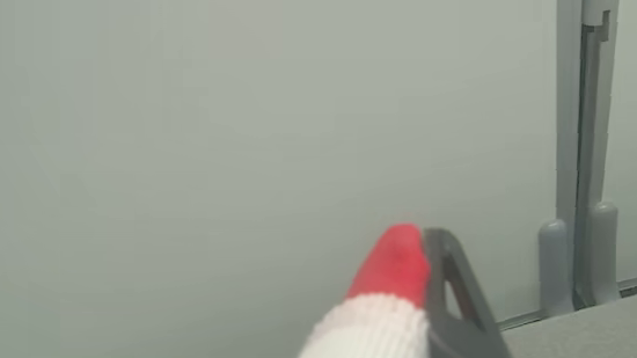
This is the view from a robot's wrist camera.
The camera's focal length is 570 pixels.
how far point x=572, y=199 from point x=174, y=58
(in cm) That's roughly 48.8 cm.
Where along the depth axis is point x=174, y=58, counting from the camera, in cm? 55.7 cm or so.
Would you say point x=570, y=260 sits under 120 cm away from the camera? yes
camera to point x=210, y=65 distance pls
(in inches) It's about 22.1 in away.
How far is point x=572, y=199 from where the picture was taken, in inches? Roughly 27.0 in.
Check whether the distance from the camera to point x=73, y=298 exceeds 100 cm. no
